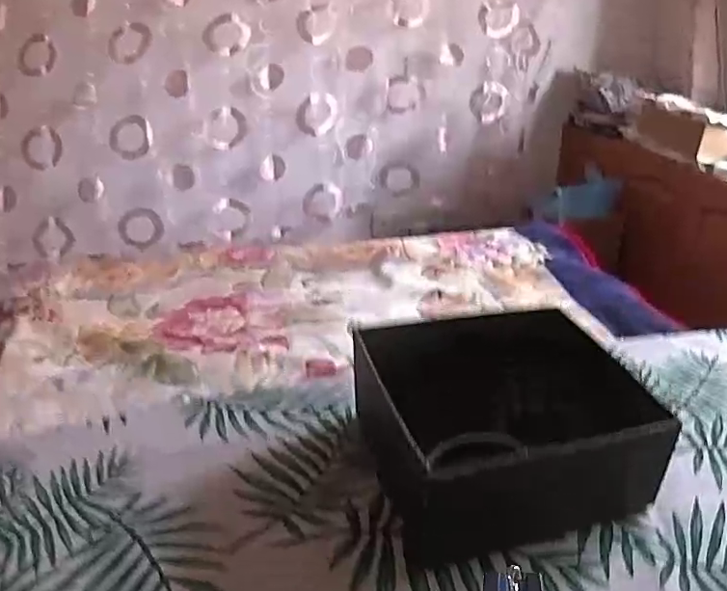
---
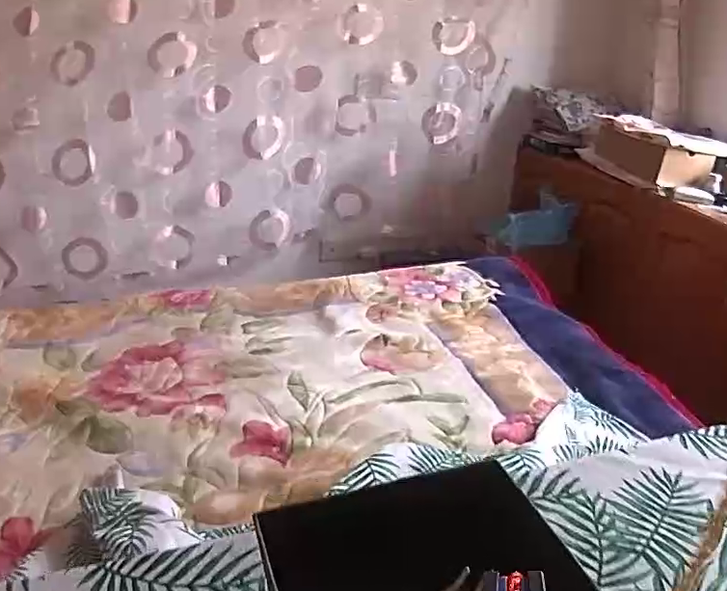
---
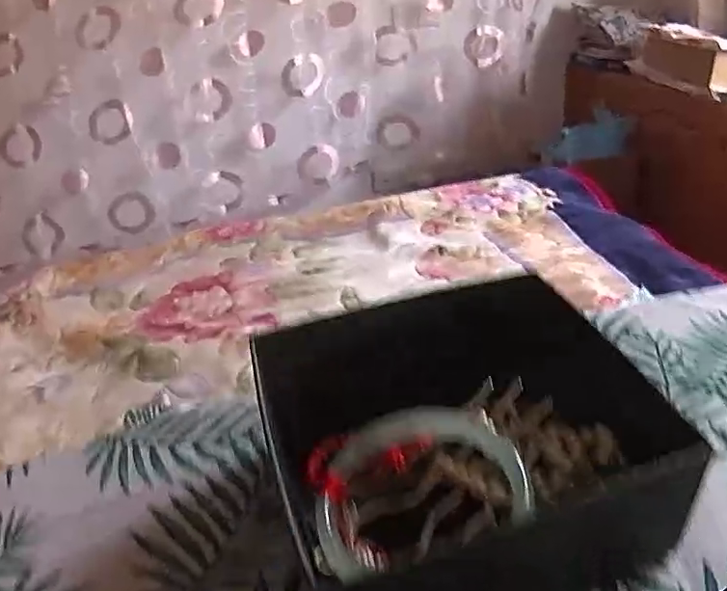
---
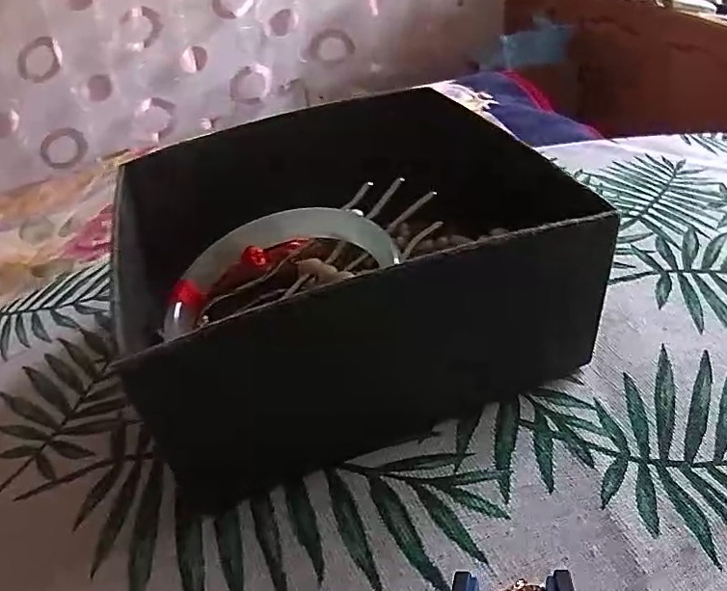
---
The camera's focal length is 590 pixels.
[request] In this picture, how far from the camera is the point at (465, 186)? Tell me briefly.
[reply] Looks like 0.7 ft.
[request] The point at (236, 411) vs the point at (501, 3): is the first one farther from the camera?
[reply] no
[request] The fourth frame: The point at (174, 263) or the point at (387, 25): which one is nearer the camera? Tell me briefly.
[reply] The closer one is the point at (174, 263).
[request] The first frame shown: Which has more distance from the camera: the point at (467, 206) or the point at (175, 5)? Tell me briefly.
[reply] The point at (467, 206) is farther.
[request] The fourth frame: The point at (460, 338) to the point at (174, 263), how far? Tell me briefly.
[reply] ~0.4 ft
